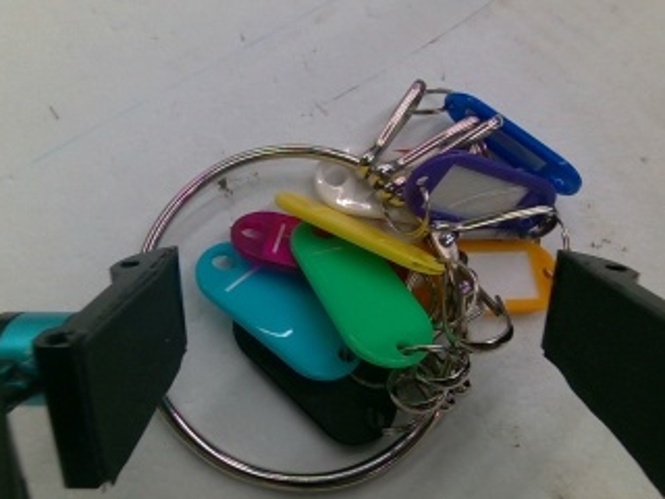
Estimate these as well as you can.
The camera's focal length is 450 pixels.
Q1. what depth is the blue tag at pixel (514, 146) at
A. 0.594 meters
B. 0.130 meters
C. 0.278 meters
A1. B.

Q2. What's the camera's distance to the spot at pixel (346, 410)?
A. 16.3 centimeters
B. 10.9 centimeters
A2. B.

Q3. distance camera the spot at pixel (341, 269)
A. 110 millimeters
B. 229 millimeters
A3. A.

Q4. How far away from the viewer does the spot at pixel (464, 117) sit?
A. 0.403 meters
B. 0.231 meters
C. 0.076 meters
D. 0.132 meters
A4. D.

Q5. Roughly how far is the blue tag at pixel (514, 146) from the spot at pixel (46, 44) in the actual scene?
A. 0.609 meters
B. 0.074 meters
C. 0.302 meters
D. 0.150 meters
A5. D.

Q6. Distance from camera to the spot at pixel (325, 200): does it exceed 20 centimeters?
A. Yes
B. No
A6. B.

